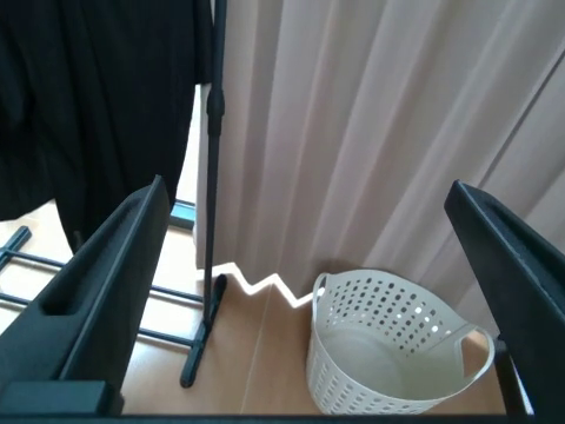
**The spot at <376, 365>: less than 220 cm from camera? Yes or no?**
Yes

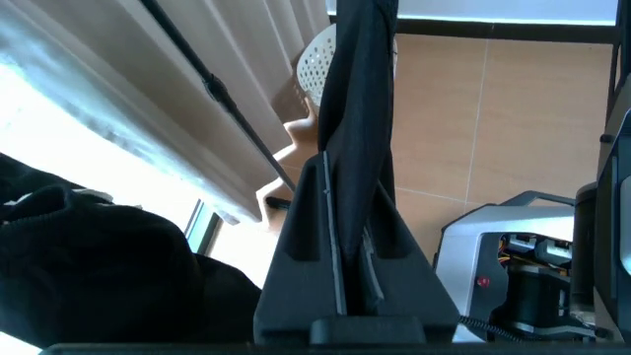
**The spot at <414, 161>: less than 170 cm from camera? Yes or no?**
Yes

